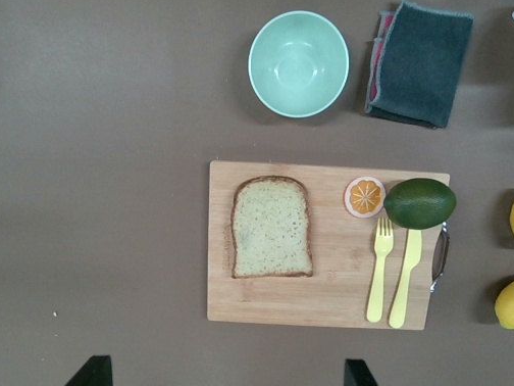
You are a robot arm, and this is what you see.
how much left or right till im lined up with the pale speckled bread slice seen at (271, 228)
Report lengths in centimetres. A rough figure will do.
3 centimetres right

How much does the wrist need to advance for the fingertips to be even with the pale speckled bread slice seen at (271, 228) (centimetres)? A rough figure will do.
about 40 centimetres

